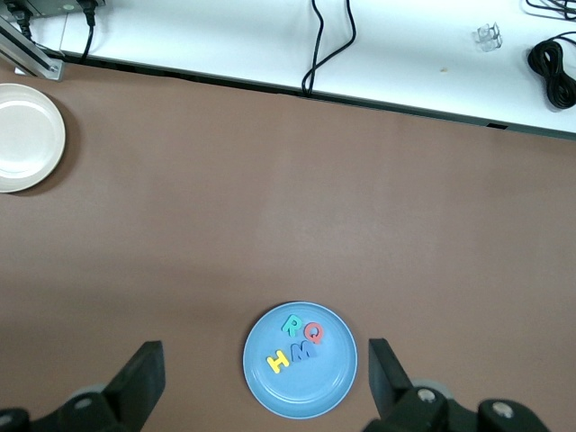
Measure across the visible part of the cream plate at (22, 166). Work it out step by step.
True span ≈ 17.8 cm
Edges: (33, 88), (33, 185)
Apparent span = 185 - 88 = 97 px
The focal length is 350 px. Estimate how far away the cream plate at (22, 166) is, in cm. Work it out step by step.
Distance = focal length · true span / apparent span = 350 · 17.8 / 97 = 64.2 cm
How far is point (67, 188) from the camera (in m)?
0.63
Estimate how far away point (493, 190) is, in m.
0.67
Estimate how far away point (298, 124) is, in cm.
66.3
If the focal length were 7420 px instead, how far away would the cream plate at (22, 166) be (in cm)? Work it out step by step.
Distance = focal length · true span / apparent span = 7420 · 17.8 / 97 = 1361.6 cm
